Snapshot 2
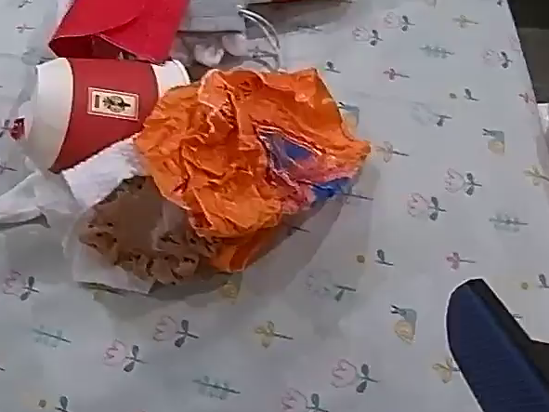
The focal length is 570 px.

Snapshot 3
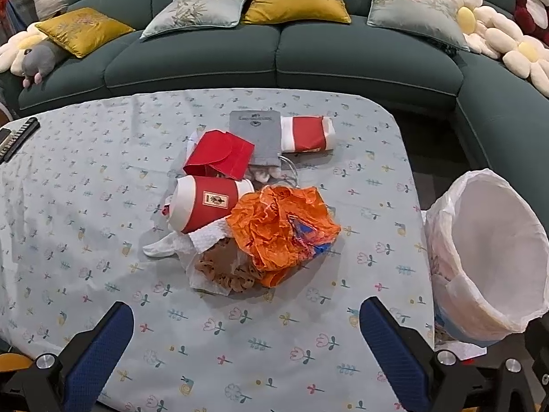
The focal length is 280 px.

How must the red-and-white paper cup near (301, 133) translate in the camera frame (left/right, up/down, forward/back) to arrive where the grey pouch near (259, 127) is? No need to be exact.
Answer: left 63 mm; up 5 mm; back 8 mm
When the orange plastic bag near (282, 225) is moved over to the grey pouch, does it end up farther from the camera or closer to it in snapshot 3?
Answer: farther
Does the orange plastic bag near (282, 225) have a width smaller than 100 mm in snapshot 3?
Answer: yes
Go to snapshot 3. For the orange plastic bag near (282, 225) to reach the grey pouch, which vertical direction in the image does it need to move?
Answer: up
